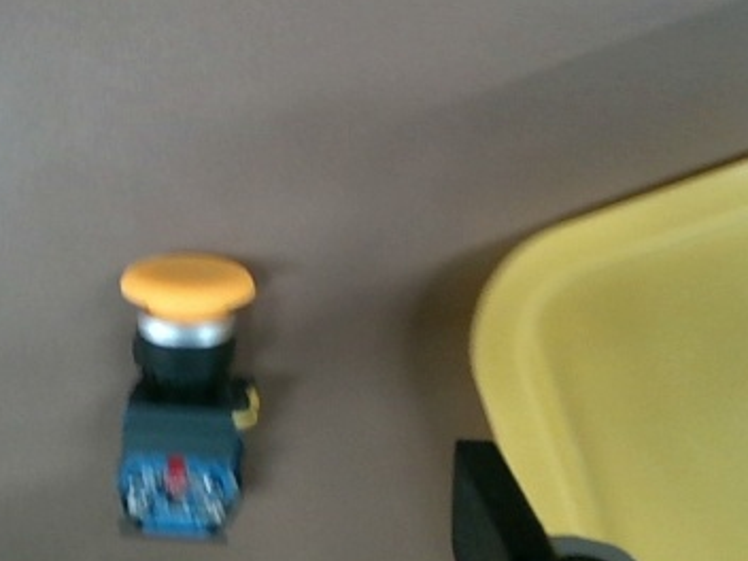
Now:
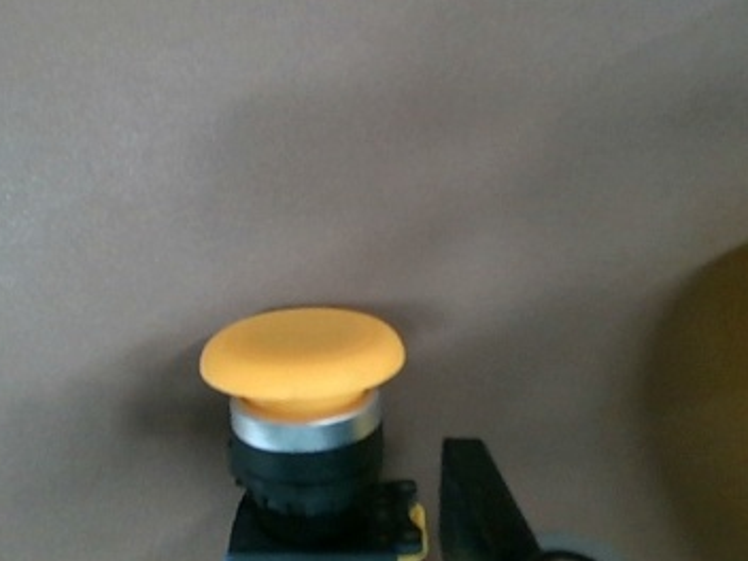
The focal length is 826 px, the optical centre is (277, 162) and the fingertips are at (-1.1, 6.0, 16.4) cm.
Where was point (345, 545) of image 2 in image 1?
[201, 402]
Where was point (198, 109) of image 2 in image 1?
[138, 112]
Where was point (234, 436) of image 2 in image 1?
[139, 334]
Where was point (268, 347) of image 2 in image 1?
[167, 278]
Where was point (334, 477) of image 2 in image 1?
[201, 364]
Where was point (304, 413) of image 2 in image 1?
[187, 323]
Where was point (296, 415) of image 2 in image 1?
[181, 324]
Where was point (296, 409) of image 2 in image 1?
[182, 320]
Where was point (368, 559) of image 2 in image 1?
[214, 412]
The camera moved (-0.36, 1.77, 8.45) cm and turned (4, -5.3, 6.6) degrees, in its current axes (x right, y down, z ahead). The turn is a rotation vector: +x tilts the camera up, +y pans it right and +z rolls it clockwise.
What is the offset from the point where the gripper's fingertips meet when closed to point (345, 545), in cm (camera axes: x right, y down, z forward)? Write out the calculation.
Same point in image 1: (201, 402)
Lens distortion: small
Corrected for the turn = (201, 402) rotated by (-4, 5.3, -6.6) degrees = (309, 468)
Disparity in y = 468 - 545 = -77 px
Pixels from centre = 468 - 162 = 306 px
Depth = (focal length × move down - pixels from centre × move ahead) / disparity = (826 × 1.77 - 306 × 8.45) / (-77) = (1462.02 - 2585.7) / (-77) = -1123.68 / (-77) = 14.6 cm
Right of the camera = (x - centre x) × depth / focal length = (345 - 277) × 14.6 / 826 = 1.2 cm
Down from the camera = (y - centre y) × depth / focal length = (545 - 162) × 14.6 / 826 = 6.8 cm
From the fingertips = (right, down, depth) - fingertips = (1.2, 6.8, 14.6) - (-1.1, 6.0, 16.4) = (2.3, 0.8, -1.8) cm
Between the fingers? maybe
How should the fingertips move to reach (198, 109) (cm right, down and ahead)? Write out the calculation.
Same point in image 1: (138, 112)
Lens distortion: small
Corrected for the turn = (138, 112) rotated by (-4, 5.3, -6.6) degrees = (214, 182)
Disparity in y = 182 - 109 = 73 px
Pixels from centre = 182 - 162 = 20 px
Depth = (focal length × move down - pixels from centre × move ahead) / disparity = (826 × 1.77 - 20 × 8.45) / 73 = (1462.02 - 169) / 73 = 1293.02 / 73 = 17.7 cm
Right of the camera = (x - centre x) × depth / focal length = (198 - 277) × 17.7 / 826 = -1.7 cm
Down from the camera = (y - centre y) × depth / focal length = (109 - 162) × 17.7 / 826 = -1.1 cm
From the fingertips = (right, down, depth) - fingertips = (-1.7, -1.1, 17.7) - (-1.1, 6.0, 16.4) = (-0.6, -7.1, 1.3) cm
Between the fingers? no
